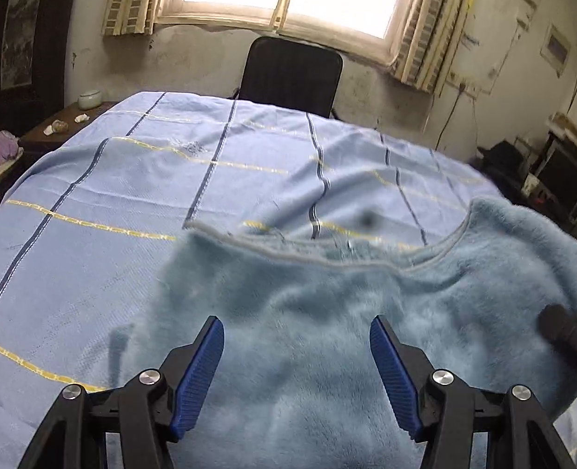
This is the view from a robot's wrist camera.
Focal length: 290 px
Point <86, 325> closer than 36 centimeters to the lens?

Yes

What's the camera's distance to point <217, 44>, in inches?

41.5 inches

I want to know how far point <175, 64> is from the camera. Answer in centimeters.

108.7 centimeters

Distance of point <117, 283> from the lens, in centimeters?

20.3 centimeters

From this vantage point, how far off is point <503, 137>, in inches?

50.0 inches

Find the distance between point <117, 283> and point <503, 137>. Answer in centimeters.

187.2 centimeters

